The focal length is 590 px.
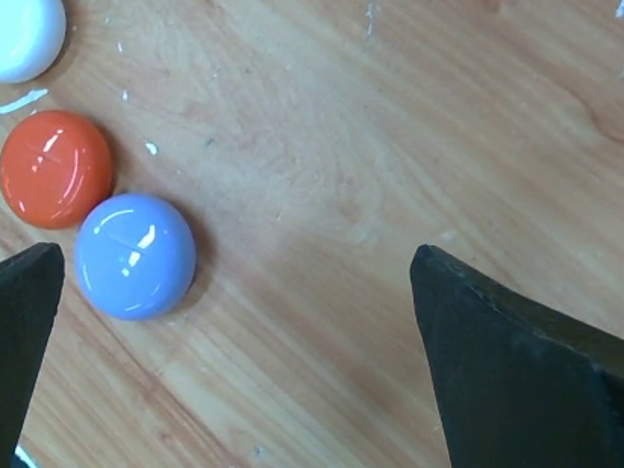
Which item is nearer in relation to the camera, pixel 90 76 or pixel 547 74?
pixel 547 74

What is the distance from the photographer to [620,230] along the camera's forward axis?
0.674 feet

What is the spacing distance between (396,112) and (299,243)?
6.1 cm

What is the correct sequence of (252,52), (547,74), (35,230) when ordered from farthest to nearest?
(35,230)
(252,52)
(547,74)

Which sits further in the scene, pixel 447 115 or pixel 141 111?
pixel 141 111

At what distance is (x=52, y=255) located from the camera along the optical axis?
0.465 ft

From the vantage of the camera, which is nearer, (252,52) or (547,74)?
(547,74)

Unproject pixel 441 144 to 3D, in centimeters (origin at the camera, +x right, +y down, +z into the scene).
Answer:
(4.6, -3.3, 21.6)

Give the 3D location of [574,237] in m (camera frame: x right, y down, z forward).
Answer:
(0.089, 0.001, 0.208)

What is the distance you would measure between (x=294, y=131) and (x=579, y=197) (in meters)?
0.103

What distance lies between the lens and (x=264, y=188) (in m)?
0.229

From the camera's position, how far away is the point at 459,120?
0.214 m

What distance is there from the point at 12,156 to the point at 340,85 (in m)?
0.134

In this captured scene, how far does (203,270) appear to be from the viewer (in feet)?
0.770

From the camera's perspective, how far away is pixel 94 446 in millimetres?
246

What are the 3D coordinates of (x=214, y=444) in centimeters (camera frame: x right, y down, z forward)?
(-3.9, 8.2, 23.6)

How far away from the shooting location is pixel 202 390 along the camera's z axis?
0.774ft

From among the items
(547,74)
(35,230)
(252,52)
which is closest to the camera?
(547,74)

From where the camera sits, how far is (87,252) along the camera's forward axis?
0.728 ft

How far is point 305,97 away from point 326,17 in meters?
0.032

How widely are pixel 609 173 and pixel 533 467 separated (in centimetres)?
14.3

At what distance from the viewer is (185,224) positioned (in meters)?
0.224

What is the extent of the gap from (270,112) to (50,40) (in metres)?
0.099
